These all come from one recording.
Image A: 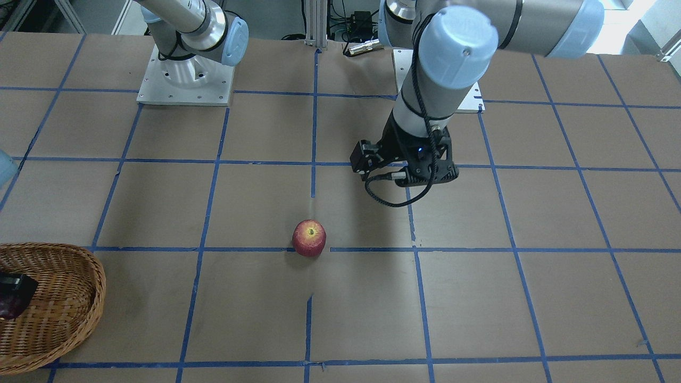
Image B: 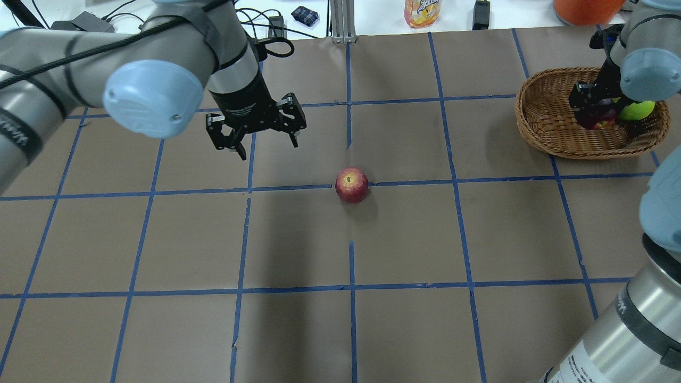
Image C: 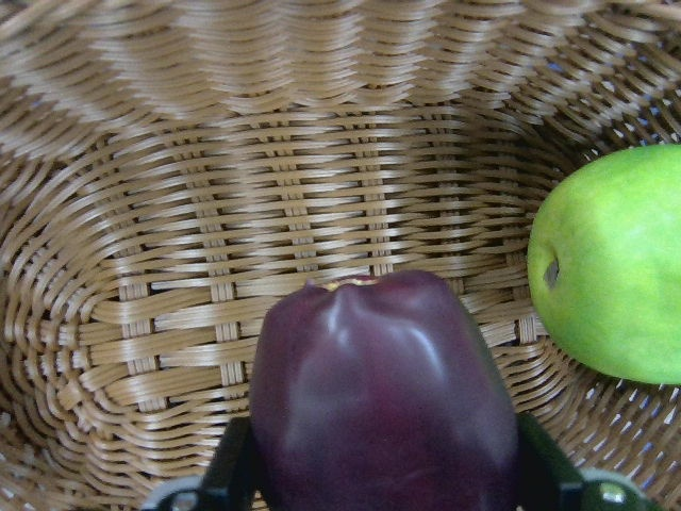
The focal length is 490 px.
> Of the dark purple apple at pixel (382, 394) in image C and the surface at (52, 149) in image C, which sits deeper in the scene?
the surface at (52, 149) in image C
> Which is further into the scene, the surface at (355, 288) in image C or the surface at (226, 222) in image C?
the surface at (226, 222) in image C
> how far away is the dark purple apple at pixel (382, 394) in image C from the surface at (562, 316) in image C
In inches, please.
roughly 3.1 inches
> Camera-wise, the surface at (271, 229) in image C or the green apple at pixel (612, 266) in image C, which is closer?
the green apple at pixel (612, 266) in image C
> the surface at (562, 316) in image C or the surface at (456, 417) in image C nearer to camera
the surface at (456, 417) in image C
